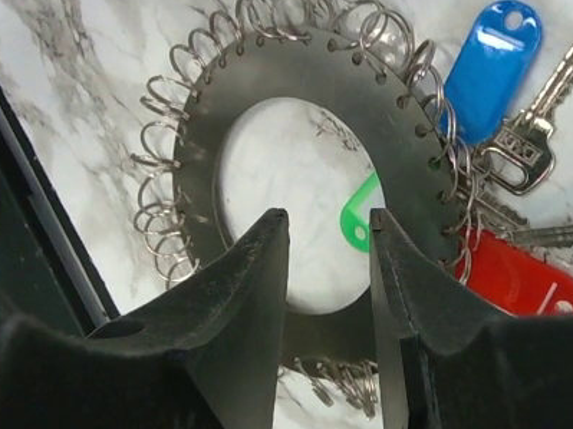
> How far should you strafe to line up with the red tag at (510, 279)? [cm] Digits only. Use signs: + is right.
+6.0
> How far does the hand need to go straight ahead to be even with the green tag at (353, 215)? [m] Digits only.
0.038
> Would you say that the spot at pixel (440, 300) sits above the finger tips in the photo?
no
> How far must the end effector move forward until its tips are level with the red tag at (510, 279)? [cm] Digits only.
0.6
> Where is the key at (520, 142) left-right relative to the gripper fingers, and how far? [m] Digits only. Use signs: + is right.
+0.062
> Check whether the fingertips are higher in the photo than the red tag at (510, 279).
yes
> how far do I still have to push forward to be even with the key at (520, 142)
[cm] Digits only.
3.8
